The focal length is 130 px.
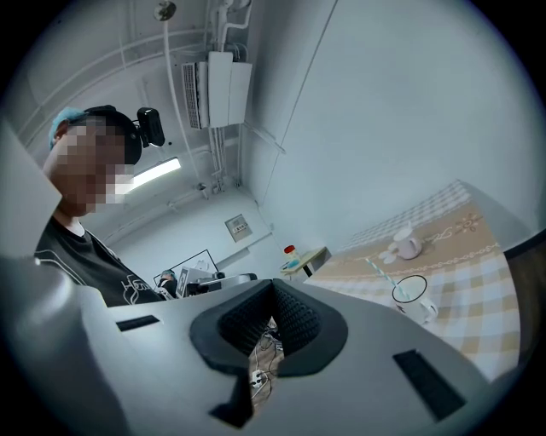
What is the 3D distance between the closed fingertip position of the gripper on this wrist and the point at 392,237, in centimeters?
81.0

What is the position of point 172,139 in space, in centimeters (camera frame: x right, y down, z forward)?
(-169.8, -132.7, 166.3)

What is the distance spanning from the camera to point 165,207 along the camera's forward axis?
240.0 centimetres

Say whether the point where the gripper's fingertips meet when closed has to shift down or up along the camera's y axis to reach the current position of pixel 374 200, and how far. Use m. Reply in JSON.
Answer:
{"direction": "up", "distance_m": 0.191}

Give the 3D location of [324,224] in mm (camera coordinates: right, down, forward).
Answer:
(653, 92, 1562)

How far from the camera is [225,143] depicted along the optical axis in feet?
7.247

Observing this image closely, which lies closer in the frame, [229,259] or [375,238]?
[375,238]

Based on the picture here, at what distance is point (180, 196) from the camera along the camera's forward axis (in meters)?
2.491

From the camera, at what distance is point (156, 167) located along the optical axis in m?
1.386

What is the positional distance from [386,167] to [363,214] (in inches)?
18.45

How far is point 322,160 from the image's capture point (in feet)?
3.858

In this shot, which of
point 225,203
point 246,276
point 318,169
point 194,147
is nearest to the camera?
point 246,276

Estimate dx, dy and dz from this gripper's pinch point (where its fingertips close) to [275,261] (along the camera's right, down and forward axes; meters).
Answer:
(0.078, 0.973, 2.751)

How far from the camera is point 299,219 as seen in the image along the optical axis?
1.972 metres

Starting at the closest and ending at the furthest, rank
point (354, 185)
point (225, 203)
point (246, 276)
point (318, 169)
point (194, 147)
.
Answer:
point (246, 276)
point (354, 185)
point (318, 169)
point (194, 147)
point (225, 203)

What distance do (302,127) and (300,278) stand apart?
2594mm

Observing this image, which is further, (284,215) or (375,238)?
(284,215)

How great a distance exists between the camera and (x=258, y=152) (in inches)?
82.22

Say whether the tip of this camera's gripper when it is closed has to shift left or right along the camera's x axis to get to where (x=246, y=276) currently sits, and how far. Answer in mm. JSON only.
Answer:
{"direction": "left", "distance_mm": 32}

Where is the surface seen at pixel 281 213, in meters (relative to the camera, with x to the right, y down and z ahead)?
(0.166, -0.070, 2.348)

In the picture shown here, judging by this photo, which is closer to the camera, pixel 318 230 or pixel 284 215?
pixel 318 230

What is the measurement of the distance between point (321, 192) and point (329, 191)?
0.380 ft

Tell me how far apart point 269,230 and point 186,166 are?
230.1cm

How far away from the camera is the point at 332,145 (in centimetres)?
101.2

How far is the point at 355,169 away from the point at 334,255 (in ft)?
2.462

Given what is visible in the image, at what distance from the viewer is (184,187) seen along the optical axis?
8.483 ft

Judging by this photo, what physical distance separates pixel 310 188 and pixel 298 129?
0.694 metres
